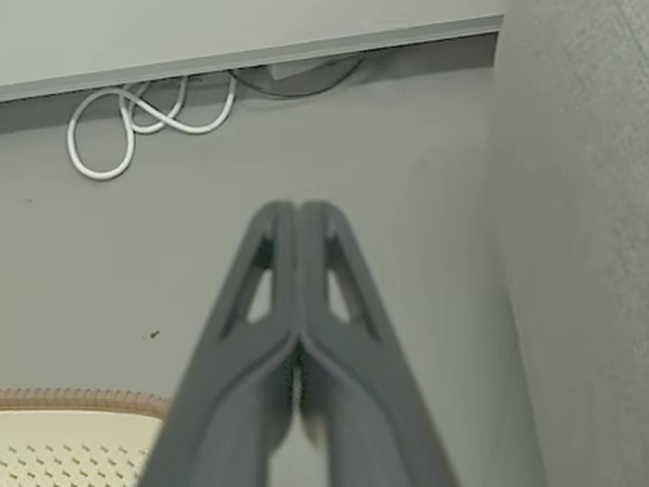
Input: Is the spot at pixel (179, 270) more than 94 cm from where the picture was taken?
Output: no
Input: Now find how far the spot at pixel (85, 458) is from the spot at pixel (544, 25).
Output: around 37.5 cm
Input: How far is the spot at pixel (544, 25) from me, looking through this camera?
Output: around 38.8 cm
